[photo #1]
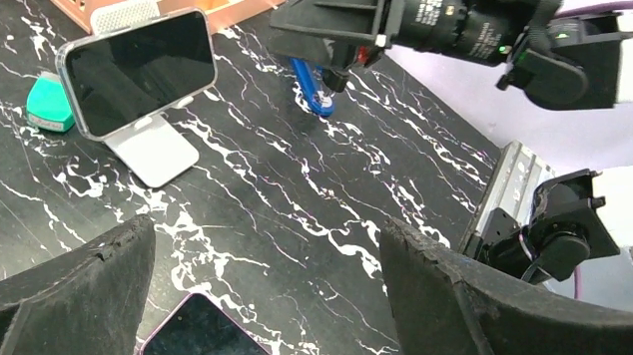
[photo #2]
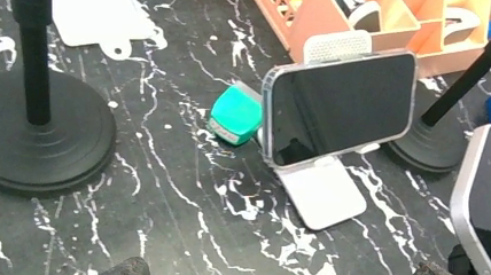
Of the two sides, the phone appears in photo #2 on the right.
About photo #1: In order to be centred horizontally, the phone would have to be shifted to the right.
